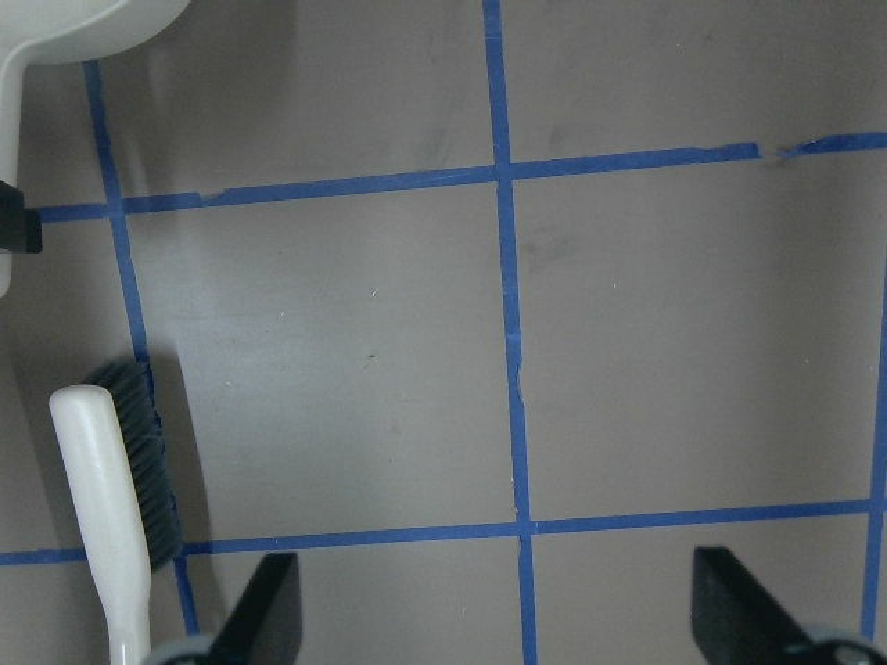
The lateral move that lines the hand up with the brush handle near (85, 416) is 9 inches to the left.
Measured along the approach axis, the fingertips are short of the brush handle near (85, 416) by 8 inches.
